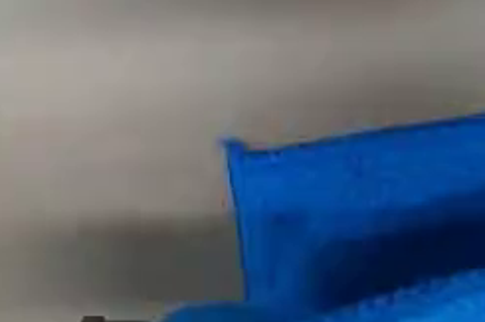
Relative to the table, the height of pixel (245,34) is 0.000 m.
